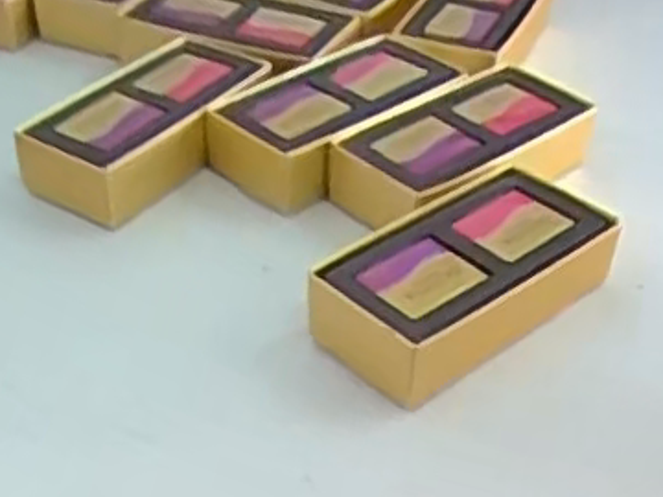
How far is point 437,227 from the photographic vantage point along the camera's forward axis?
0.428 meters

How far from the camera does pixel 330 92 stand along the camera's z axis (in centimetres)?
51.3

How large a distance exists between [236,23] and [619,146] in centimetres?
48.3

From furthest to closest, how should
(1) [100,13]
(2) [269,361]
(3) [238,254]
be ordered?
(1) [100,13], (3) [238,254], (2) [269,361]

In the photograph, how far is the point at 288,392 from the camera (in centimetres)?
40.2

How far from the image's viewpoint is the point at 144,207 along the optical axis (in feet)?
1.561

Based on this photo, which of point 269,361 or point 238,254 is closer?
point 269,361

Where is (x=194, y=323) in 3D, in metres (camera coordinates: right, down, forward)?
(-0.053, 0.029, 0.425)

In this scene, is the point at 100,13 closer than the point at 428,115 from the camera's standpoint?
No

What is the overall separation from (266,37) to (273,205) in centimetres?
10.2

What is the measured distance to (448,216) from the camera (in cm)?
43.0

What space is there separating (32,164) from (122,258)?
0.064 meters

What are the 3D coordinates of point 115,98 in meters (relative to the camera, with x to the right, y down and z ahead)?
(-0.097, -0.067, 0.499)

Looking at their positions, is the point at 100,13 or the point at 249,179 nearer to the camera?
the point at 249,179

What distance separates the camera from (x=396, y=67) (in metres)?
0.536

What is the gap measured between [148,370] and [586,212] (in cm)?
18.1

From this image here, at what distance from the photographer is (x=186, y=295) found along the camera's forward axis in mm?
438

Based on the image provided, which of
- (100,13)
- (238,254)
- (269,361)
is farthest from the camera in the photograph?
(100,13)

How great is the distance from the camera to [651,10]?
839mm

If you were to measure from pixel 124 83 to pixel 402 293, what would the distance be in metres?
0.183

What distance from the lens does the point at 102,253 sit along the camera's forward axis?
46.1cm

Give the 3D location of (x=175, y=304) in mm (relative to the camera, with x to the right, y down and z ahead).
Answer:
(-61, 22, 433)

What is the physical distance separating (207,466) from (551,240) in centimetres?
16.1
